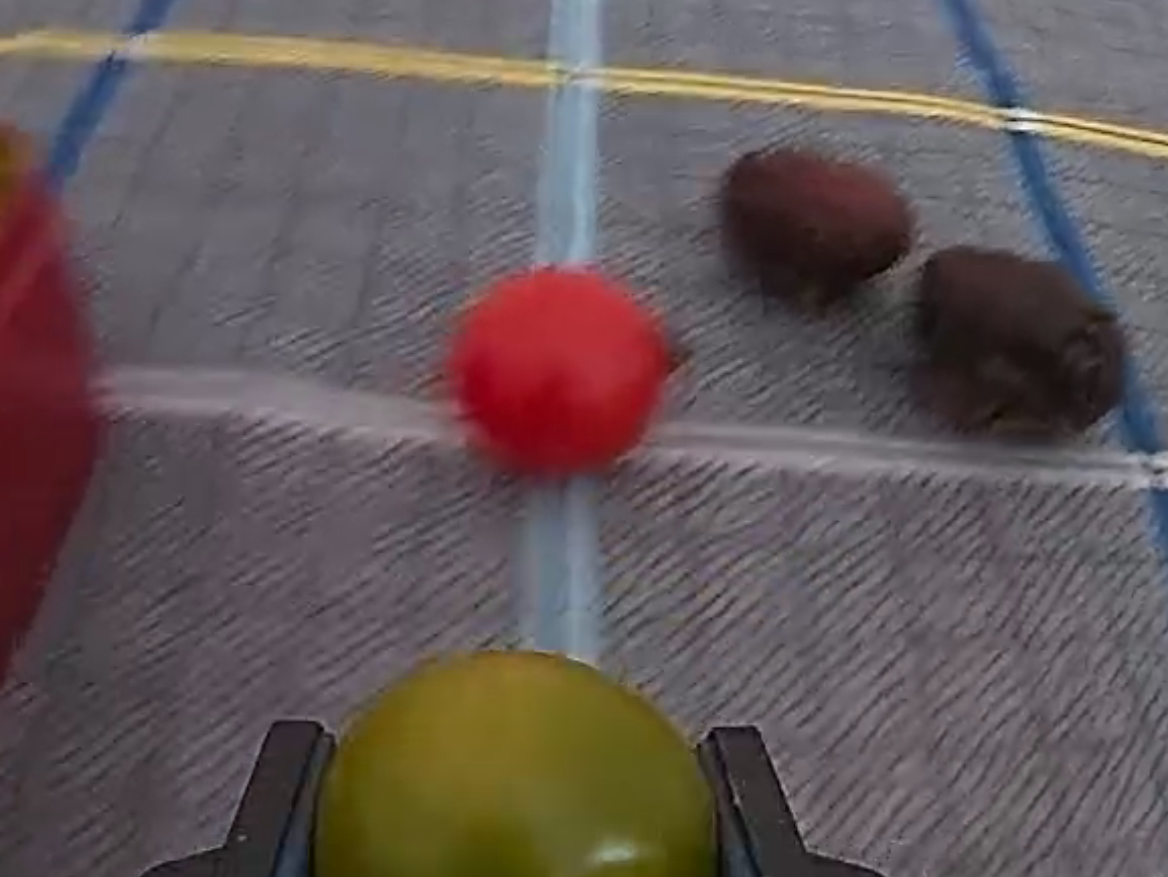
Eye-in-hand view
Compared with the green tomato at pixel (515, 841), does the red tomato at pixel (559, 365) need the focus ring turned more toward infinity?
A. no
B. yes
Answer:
B.
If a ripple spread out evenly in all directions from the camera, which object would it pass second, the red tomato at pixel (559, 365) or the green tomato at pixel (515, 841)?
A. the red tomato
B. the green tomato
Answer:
A.
